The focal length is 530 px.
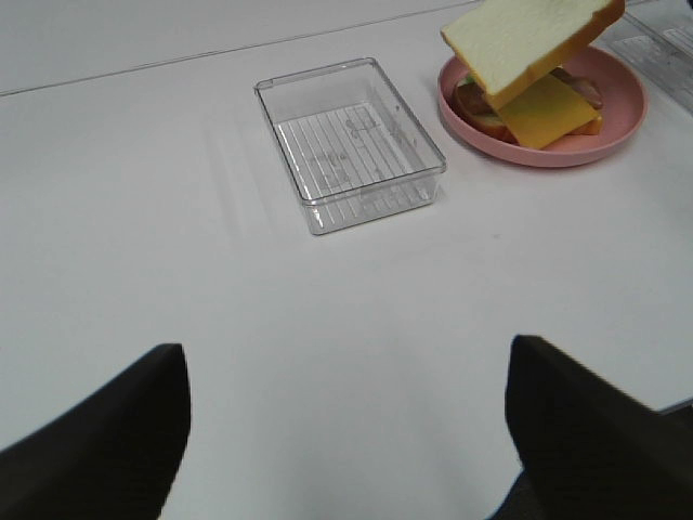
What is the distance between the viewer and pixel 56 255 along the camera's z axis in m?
0.47

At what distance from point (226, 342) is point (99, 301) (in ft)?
0.38

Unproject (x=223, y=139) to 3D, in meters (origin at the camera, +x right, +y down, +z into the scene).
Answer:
(-0.129, -0.103, 0.570)

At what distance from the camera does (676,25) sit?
688 mm

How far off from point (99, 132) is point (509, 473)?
514 millimetres

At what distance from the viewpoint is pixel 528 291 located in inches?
16.88

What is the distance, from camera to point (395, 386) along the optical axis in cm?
37.9

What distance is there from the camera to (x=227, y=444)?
14.01 inches

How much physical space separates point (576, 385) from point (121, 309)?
1.323 feet

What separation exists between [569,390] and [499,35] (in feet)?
1.56

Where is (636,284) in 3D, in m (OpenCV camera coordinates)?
(0.232, 0.038, 0.430)

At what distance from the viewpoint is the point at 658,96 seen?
594mm

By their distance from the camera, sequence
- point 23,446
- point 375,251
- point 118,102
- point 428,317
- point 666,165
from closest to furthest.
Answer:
point 23,446
point 428,317
point 375,251
point 666,165
point 118,102

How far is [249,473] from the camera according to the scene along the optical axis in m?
0.34

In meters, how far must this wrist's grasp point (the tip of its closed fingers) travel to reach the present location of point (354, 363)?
0.28

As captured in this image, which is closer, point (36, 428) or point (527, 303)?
point (36, 428)

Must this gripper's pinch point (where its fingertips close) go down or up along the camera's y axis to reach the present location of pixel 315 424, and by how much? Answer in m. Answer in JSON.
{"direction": "down", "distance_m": 0.095}

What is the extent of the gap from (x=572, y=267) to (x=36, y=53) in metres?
0.69

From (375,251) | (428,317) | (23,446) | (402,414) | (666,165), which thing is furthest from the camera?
(666,165)

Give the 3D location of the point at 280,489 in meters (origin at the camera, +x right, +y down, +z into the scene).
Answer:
(-0.040, 0.158, 0.337)

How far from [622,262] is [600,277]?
0.03m

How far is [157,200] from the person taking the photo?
511 mm

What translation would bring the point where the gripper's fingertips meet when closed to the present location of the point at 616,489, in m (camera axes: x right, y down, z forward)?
(0.039, 0.005, -0.043)

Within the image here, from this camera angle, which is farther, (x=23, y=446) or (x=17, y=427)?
(x=17, y=427)

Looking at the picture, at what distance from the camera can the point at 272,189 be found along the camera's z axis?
518 mm

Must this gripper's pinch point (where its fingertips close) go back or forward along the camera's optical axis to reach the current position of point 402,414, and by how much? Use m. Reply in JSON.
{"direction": "forward", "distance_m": 0.244}

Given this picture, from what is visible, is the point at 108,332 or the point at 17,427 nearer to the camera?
the point at 17,427
